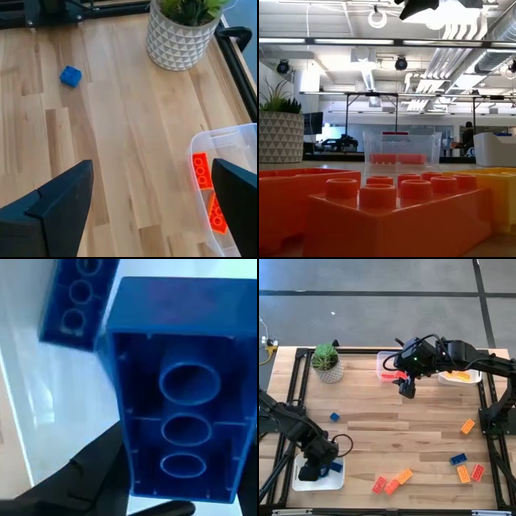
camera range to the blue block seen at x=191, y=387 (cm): 7
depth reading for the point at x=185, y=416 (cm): 8
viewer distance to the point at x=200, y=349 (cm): 7
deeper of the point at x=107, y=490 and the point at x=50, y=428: point at x=50, y=428
